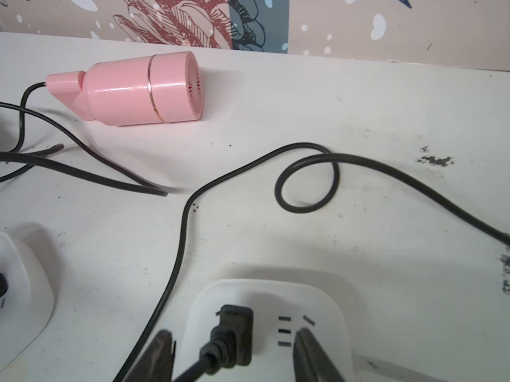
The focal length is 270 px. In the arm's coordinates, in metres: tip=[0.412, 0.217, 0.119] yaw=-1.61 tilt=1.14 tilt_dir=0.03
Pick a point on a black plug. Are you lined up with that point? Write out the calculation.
Black plug: pixel (233, 334)
Going straight down, the gripper lands at: (253, 372)
Offset right in the picture ~ -0.006 m
Offset up in the picture ~ 0.012 m
Picture right, in the arm's axes = (cos(yaw), sin(yaw)) = (cos(-1.61), sin(-1.61)) = (-0.039, -0.999)
Picture up, in the arm's axes = (-sin(yaw), cos(yaw)) = (0.999, -0.039)
Move = offset right * picture right + offset up * picture up = -0.006 * (-0.039, -0.999) + 0.012 * (0.999, -0.039) = (0.012, 0.006) m
Target = tip + move = (0.412, 0.217) + (0.012, 0.006) = (0.424, 0.223) m
Length of the move = sqrt(0.012**2 + 0.006**2) = 0.013 m
Lined up (within 0.02 m)? 0.013 < 0.02, so yes
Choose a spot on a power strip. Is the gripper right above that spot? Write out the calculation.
Power strip: pixel (321, 309)
Going straight down, the gripper lands at: (253, 372)
Offset right in the picture ~ 0.043 m
Offset up in the picture ~ 0.030 m
Picture right, in the arm's axes = (cos(yaw), sin(yaw)) = (cos(-1.61), sin(-1.61)) = (-0.039, -0.999)
Picture up, in the arm's axes = (-sin(yaw), cos(yaw)) = (0.999, -0.039)
Move = offset right * picture right + offset up * picture up = 0.043 * (-0.039, -0.999) + 0.030 * (0.999, -0.039) = (0.028, -0.044) m
Target = tip + move = (0.412, 0.217) + (0.028, -0.044) = (0.440, 0.173) m
Length of the move = sqrt(0.028**2 + (-0.044)**2) = 0.052 m
Lined up (within 0.02 m)? 0.052 >= 0.02, so no
